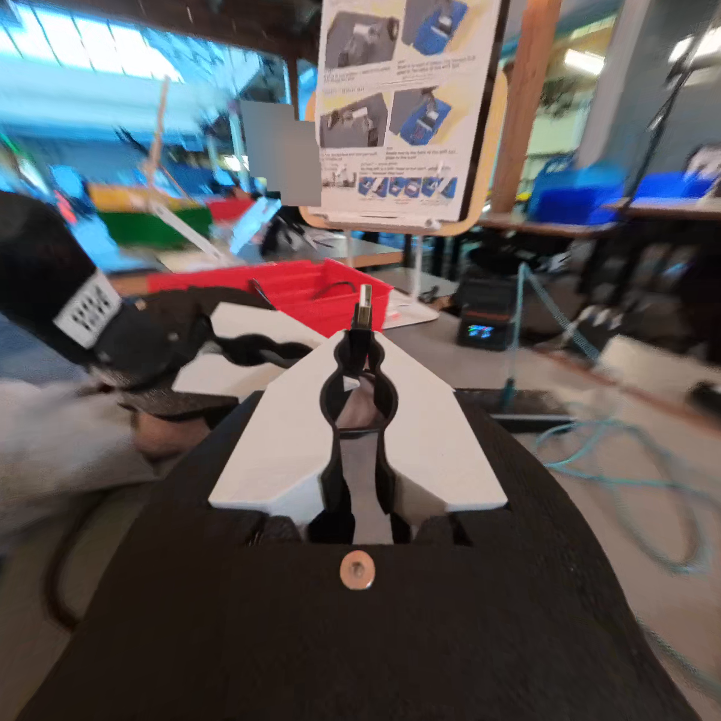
### Compute the depth of point (x=168, y=142) in camera coordinates.
(1) 173.9 cm
(2) 292.3 cm
(3) 103.4 cm
(4) 491.3 cm
(4)

### In this picture, how far from the camera is point (x=642, y=239)?
(1) 88.6 cm
(2) 129.0 cm
(2)

### Point (x=67, y=675) and point (x=546, y=266): how much farther off is the second one?
(1) 348.3 cm
(2) 532.2 cm
(3) 149.2 cm
(4) 228.0 cm
(4)

### How far is point (x=655, y=605) from me, looking through this camera?
(1) 62.8 cm
(2) 18.3 cm
(3) 33.9 cm
(2)

### Next: depth of point (x=105, y=439) minus depth of point (x=697, y=696).
(1) 1.0 cm
(2) 6.1 cm
(3) 1.9 cm
(4) 3.4 cm
(2)

### Point (x=67, y=675) and point (x=105, y=439): distance?
(1) 21.7 cm
(2) 10.5 cm
(1)

### need distance point (x=655, y=605) to point (x=168, y=142)
(1) 684.9 cm
(2) 1272.7 cm
(3) 2365.1 cm
(4) 368.6 cm
(1)

